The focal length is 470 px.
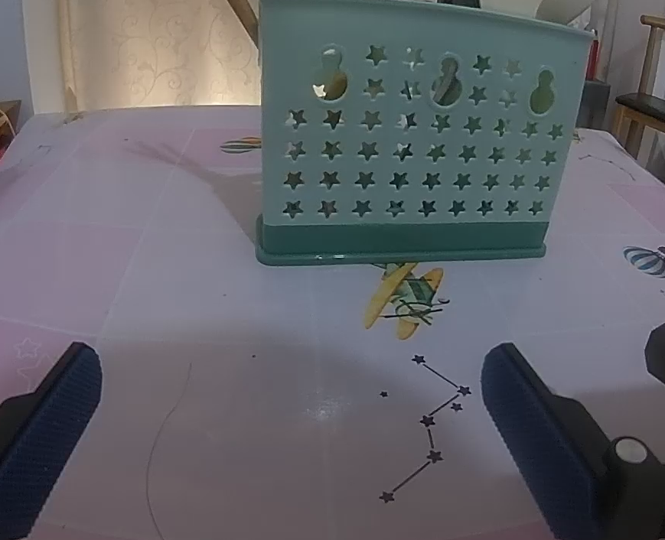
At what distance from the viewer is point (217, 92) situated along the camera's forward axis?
1.399 m

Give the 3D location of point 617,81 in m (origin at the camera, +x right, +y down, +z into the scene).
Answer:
(1.131, -0.687, 1.490)

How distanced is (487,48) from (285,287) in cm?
16.1

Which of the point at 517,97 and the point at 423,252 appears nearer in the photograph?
the point at 517,97

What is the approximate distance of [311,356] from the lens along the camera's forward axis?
0.681 ft

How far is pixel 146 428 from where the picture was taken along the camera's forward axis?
0.165 m

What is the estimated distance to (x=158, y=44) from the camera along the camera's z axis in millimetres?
1270

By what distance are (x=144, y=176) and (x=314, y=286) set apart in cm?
18.0

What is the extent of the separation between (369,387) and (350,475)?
4.4cm

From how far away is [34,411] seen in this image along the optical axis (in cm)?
7.4

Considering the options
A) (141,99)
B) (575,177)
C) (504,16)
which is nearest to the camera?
(504,16)

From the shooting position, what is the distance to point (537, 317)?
24.1 cm

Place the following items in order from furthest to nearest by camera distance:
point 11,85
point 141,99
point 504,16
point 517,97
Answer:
point 141,99, point 11,85, point 517,97, point 504,16

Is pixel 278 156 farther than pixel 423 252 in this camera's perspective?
No

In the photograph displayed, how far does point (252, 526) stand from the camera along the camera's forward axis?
0.139 m

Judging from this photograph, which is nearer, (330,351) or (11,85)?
(330,351)

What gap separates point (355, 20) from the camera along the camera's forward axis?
0.635ft

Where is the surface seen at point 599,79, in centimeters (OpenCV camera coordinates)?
(107.0, -70.5, 153.7)

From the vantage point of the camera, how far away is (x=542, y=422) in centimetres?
8.2

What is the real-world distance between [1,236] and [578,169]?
50.6 cm

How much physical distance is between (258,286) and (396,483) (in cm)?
12.7

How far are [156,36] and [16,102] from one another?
48.8cm

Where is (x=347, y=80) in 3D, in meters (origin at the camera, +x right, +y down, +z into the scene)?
(0.008, -0.088, 0.210)
